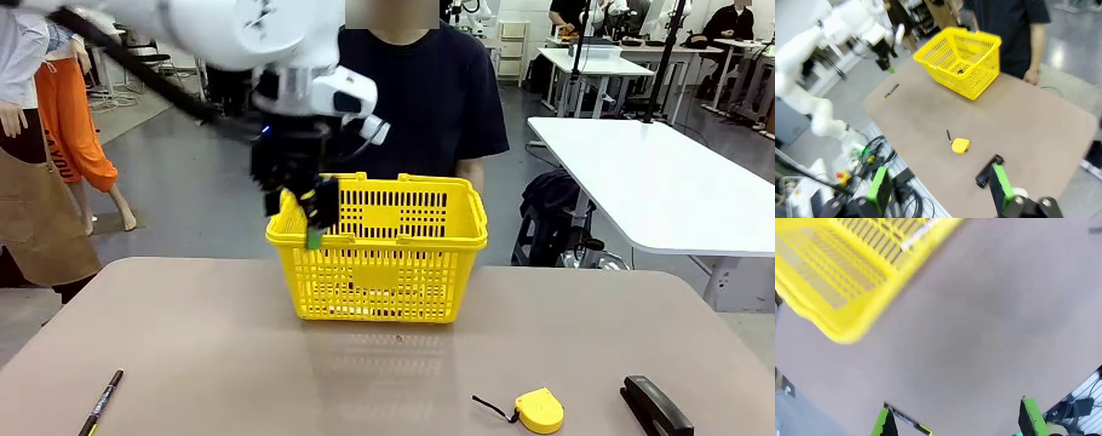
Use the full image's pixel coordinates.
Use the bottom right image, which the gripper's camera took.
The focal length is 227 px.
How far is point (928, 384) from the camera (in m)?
0.446
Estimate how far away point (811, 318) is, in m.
0.208
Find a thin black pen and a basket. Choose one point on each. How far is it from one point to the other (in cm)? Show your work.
Thin black pen: pixel (907, 419), depth ≈ 48.9 cm
Basket: pixel (838, 268), depth ≈ 28.1 cm
Gap in the image plane ≈ 28.6 cm
Depth gap = 48.9 - 28.1 = 20.8 cm
Straight-line distance = √(gap in the image plane² + depth gap²) = √(28.6² + 20.8²) = 35.4 cm
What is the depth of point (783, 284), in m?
0.207
